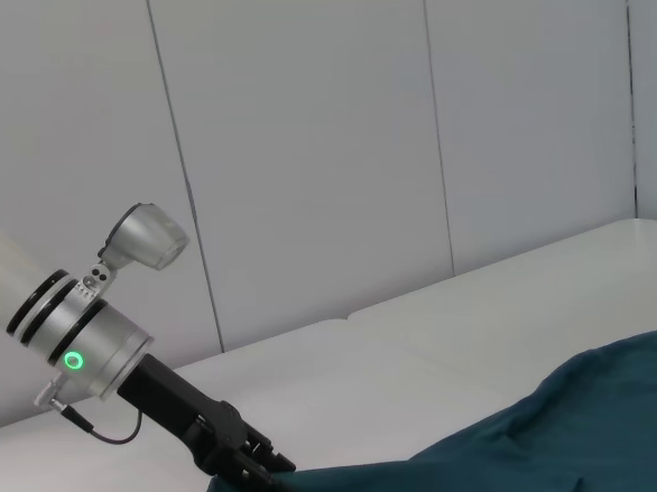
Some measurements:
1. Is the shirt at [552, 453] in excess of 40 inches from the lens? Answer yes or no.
No.
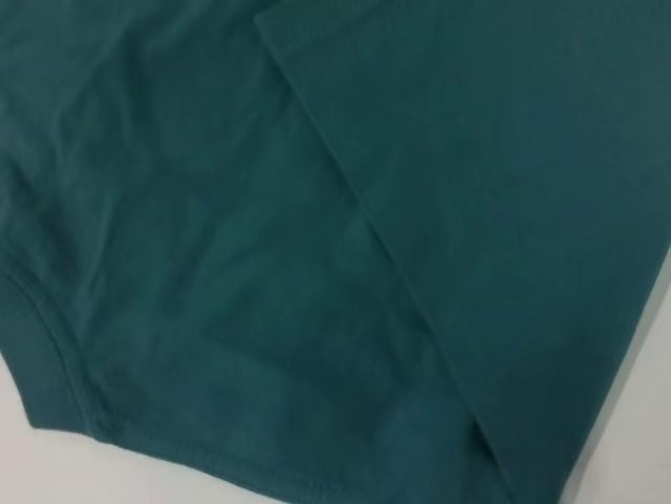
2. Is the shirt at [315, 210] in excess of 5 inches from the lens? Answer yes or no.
Yes.
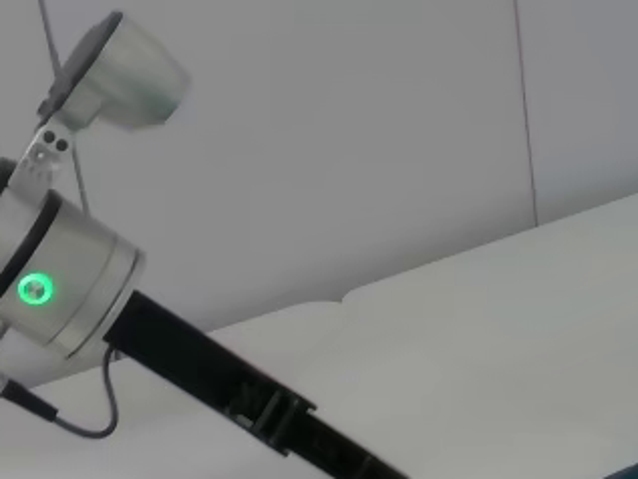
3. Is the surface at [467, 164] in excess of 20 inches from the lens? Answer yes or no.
Yes.
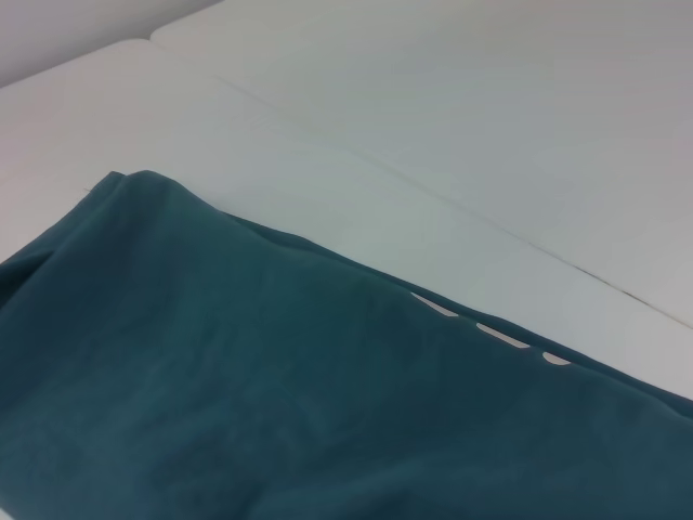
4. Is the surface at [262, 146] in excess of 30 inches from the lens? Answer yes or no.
No.
